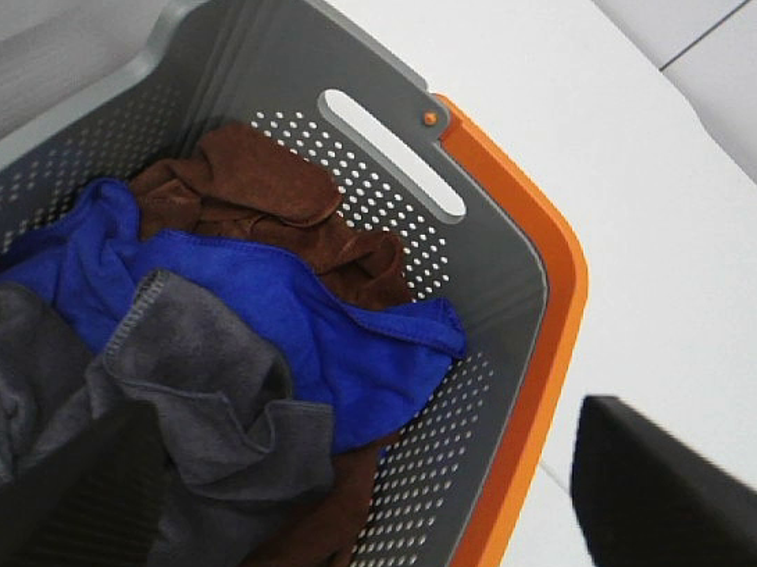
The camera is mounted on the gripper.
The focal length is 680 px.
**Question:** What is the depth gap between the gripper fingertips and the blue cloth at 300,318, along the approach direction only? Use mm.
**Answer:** 302 mm.

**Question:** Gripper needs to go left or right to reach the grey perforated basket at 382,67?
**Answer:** Right.

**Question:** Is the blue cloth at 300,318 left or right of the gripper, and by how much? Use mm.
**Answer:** Left 38 mm.

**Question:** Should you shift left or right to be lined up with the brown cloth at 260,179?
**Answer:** Left.

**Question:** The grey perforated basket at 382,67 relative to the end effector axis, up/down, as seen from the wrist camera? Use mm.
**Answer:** Up 40 mm.

